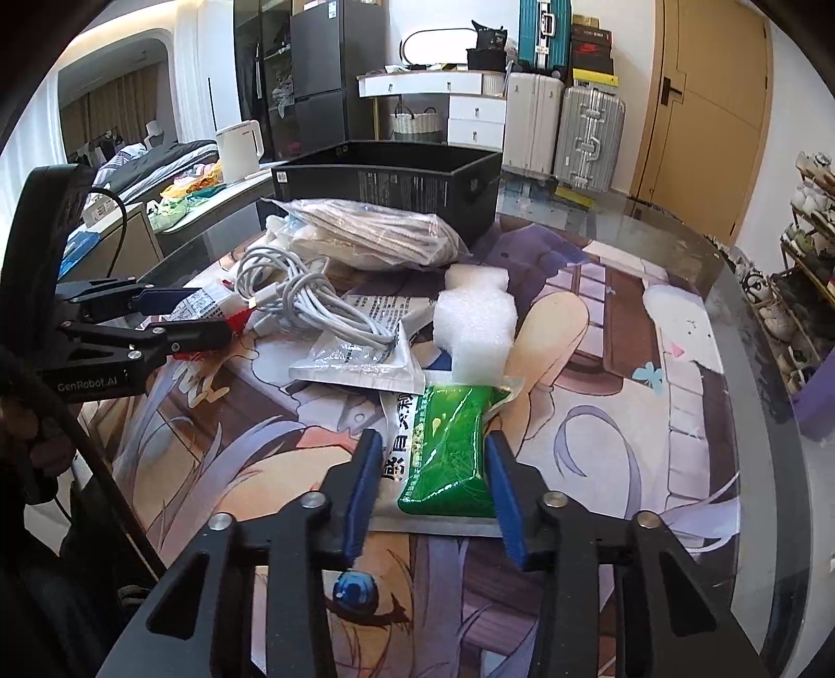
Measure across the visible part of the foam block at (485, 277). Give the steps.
Actual size ≈ 3.6 cm
Opposite edges: (445, 276), (508, 278)
Size in pixels = √((508 - 445)² + (278 - 276)²) = 63 px
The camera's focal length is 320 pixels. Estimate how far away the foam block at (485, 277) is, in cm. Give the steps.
Depth = focal length × actual size / size in pixels = 320 × 3.6 / 63 = 18.3 cm
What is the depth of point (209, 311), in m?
0.16
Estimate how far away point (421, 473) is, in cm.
11.4
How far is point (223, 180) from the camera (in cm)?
91.1
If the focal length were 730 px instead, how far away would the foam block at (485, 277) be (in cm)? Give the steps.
Depth = focal length × actual size / size in pixels = 730 × 3.6 / 63 = 41.7 cm
